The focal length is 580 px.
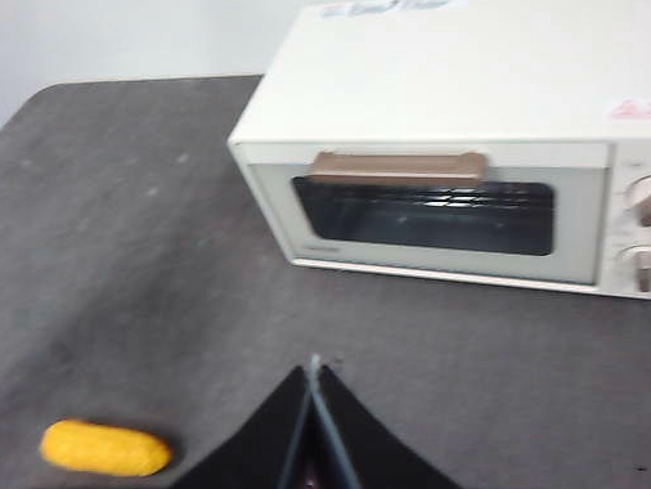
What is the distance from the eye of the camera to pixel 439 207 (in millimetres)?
501

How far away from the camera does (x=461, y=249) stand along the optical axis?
525 mm

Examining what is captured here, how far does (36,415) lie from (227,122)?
1.563ft

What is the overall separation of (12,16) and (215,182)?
0.525 meters

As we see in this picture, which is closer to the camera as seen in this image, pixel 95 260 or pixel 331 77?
pixel 331 77

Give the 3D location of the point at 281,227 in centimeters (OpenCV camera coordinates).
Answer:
(-4.5, -1.7, 58.2)

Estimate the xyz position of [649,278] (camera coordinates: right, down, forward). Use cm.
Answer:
(25.4, 2.7, 46.3)

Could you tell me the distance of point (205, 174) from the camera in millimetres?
804

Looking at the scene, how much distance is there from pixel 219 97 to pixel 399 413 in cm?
60.8

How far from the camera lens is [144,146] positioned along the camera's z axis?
887mm

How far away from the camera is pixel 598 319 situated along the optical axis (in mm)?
524

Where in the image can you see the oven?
[477,134]

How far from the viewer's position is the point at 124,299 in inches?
27.12

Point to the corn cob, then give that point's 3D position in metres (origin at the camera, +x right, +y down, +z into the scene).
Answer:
(104,447), at (-0.200, 0.184, 0.518)

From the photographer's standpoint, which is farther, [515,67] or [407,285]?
[407,285]

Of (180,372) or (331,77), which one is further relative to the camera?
(180,372)

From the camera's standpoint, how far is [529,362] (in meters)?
0.513

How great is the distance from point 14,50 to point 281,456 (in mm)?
1175

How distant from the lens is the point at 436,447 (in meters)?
0.484
